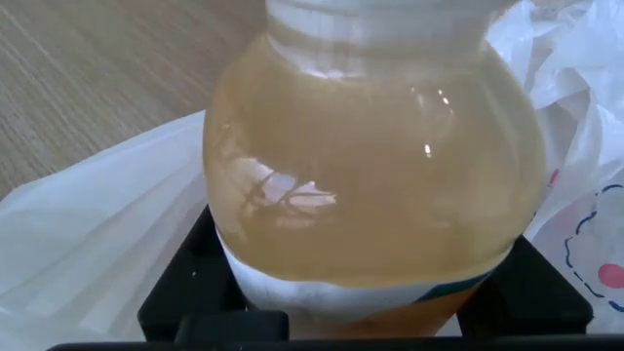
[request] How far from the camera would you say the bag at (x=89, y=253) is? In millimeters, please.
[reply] 176mm.
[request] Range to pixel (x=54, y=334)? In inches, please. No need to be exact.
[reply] 6in.
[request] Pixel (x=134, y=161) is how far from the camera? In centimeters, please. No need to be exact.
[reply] 21cm.
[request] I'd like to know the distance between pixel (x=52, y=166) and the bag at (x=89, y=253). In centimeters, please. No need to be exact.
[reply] 7cm.
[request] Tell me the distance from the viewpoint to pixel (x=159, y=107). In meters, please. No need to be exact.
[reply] 0.24m.
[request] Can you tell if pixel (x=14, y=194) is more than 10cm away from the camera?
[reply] Yes.
